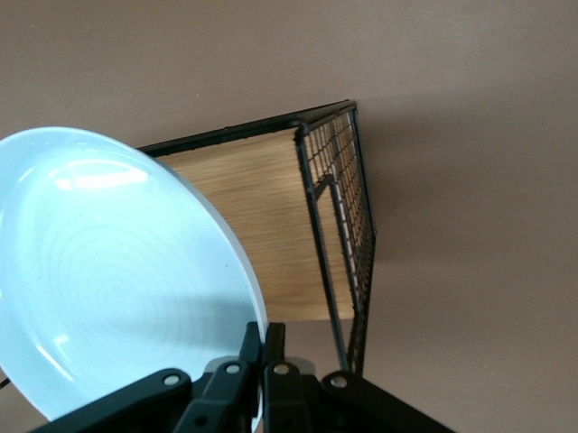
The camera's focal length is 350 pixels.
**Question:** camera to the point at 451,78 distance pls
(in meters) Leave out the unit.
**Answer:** 0.335

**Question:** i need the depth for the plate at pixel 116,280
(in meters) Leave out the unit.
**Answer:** 0.178

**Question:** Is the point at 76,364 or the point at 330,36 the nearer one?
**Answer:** point at 76,364

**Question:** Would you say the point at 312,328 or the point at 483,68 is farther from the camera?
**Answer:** point at 312,328

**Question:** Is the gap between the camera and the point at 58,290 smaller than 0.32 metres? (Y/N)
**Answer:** Y.

